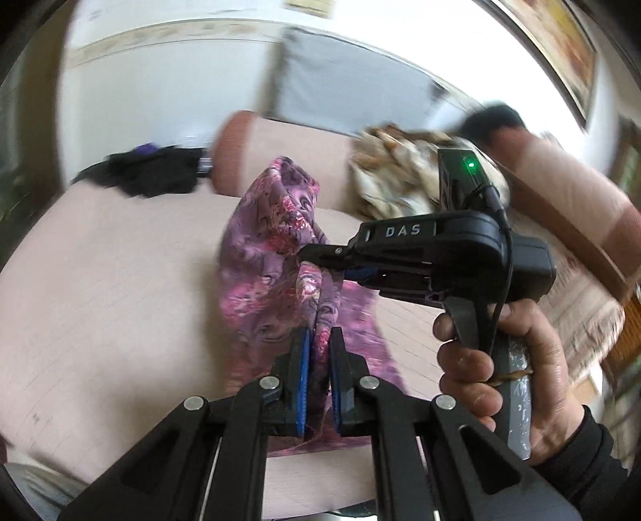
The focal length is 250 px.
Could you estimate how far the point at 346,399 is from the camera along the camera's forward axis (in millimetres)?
74

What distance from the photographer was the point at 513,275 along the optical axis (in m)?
0.107

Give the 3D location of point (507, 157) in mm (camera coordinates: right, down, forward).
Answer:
(699, -414, 649)

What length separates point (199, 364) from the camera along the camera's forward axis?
0.279 meters

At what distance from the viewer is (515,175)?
62.2cm

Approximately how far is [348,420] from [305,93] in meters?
0.855

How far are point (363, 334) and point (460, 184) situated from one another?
0.287 m

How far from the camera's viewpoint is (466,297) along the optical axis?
5.25 inches

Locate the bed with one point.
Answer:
[100,301]

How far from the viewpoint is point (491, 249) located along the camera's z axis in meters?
0.105

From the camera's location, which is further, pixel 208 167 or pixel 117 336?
pixel 208 167

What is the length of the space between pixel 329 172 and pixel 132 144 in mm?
802

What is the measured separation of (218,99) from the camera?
27.26 inches

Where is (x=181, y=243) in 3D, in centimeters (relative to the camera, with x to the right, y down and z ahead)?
(-27.2, -5.1, 43.9)

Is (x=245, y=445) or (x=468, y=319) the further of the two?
(x=468, y=319)

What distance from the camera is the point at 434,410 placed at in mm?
61

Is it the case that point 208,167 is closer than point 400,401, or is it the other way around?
point 400,401

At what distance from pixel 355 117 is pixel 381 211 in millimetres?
368
